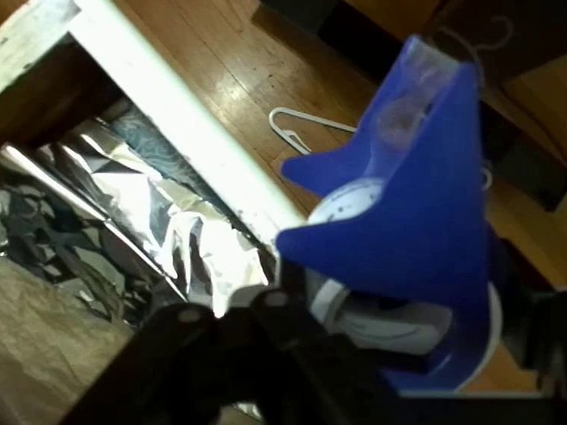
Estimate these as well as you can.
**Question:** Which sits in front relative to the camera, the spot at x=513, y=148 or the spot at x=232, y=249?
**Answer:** the spot at x=232, y=249

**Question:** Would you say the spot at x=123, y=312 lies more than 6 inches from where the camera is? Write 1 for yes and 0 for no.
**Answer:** 1

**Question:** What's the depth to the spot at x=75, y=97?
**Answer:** It's 11.8 inches away.

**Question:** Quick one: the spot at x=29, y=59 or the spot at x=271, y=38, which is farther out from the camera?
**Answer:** The spot at x=271, y=38 is further.

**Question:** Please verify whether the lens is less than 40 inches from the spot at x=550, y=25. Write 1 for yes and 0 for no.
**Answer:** 1

